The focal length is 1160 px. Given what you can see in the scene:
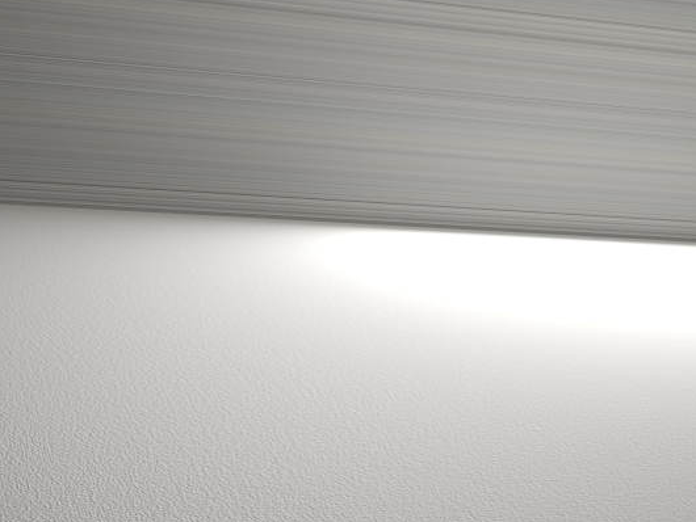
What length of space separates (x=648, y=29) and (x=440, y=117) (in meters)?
1.07

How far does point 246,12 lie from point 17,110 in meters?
1.00

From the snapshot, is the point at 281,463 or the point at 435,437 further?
the point at 435,437

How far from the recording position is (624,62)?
17.3 ft

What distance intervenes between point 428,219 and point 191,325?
7.64 ft

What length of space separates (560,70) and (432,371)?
9.00ft

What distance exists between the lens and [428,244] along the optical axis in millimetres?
4622

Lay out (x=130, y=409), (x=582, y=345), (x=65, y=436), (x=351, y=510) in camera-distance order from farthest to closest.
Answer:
1. (x=582, y=345)
2. (x=130, y=409)
3. (x=65, y=436)
4. (x=351, y=510)

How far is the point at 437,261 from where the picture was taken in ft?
14.0

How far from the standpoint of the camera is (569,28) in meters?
5.13

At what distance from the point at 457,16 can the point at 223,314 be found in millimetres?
2350

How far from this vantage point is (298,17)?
15.4 feet

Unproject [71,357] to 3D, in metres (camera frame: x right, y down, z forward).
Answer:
(-0.60, 0.21, 2.51)

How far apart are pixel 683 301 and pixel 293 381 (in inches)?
76.3

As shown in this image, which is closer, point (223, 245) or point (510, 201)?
point (223, 245)

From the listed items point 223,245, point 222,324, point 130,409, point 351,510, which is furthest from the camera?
point 223,245

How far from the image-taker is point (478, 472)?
212 centimetres

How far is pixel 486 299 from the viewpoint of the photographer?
3667 millimetres

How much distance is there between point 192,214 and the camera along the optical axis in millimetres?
4716

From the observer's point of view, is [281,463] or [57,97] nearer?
[281,463]

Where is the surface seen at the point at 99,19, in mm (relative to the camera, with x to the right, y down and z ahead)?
(-971, -945, 4418)

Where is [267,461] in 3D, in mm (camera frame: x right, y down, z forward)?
(-141, 344, 2044)

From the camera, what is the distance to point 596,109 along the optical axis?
17.3 feet
